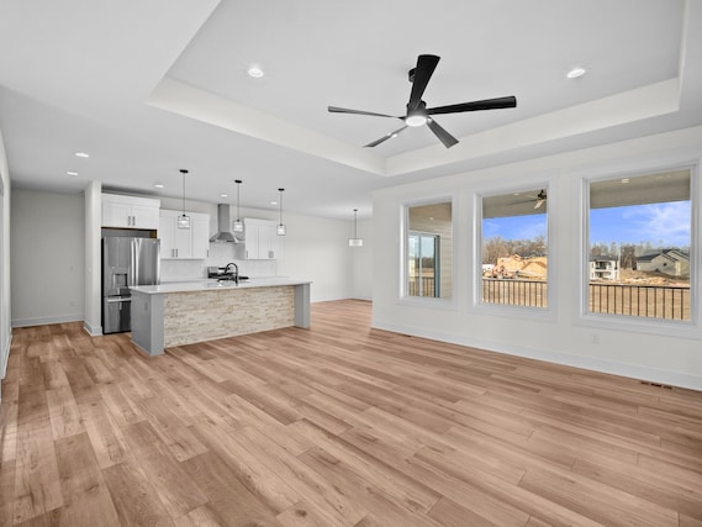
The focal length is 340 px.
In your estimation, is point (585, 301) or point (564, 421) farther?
point (585, 301)

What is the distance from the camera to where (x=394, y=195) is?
611 cm

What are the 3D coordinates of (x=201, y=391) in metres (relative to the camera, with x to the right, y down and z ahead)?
(-1.44, 1.23, 3.26)

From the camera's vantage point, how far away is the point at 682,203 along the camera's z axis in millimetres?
3721

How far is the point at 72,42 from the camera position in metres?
2.11

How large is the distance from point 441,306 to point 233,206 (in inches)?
223

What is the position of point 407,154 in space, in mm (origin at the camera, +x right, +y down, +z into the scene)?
(842, -1621, 5137)

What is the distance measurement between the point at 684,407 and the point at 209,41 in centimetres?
489

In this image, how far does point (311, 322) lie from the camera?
275 inches

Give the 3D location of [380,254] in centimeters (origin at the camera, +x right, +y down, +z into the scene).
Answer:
(54, -16, 633)

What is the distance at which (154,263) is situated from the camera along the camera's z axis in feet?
21.1

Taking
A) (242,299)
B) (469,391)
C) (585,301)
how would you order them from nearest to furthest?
(469,391) → (585,301) → (242,299)

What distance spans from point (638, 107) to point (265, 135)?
3671mm

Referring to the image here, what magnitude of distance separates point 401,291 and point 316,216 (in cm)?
519

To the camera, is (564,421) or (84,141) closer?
(564,421)

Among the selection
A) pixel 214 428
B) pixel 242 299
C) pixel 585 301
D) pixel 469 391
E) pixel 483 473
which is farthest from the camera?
pixel 242 299

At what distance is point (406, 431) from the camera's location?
2.55 m

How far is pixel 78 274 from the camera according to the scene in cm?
681

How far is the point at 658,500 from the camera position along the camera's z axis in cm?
185

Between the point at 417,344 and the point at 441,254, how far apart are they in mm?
3160

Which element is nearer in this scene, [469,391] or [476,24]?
[476,24]

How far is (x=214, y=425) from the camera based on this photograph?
2.61 m

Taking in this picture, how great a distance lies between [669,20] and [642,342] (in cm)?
302
